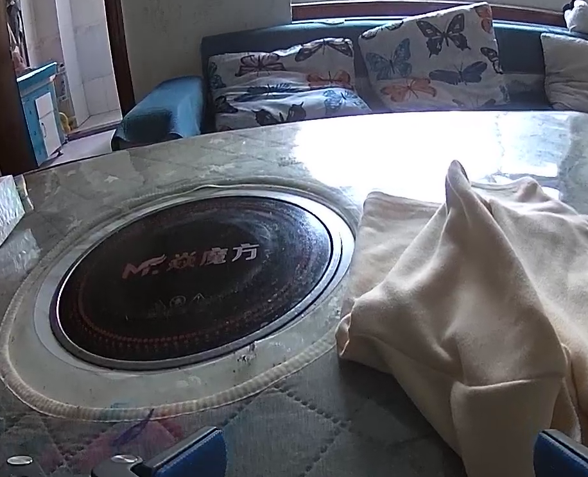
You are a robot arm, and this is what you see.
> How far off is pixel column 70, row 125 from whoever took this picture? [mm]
3858 mm
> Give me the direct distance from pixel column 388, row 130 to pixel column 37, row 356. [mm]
471 mm
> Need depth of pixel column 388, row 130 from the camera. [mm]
589 mm
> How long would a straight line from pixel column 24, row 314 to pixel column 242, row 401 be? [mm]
219 mm
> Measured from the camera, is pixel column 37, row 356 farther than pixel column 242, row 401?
Yes
